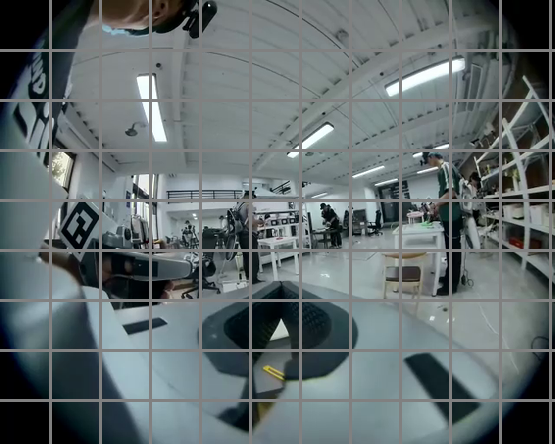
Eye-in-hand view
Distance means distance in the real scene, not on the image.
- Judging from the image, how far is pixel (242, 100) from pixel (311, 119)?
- ~116cm
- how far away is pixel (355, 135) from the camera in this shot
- ~262cm
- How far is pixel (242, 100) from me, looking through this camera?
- ~156cm
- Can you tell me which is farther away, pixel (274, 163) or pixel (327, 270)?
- pixel (274, 163)
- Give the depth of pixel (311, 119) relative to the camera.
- ~188cm
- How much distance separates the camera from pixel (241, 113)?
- ~183cm
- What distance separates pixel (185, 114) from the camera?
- ~154cm
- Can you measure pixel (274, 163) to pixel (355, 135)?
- ~241cm
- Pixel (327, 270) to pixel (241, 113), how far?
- ~337cm
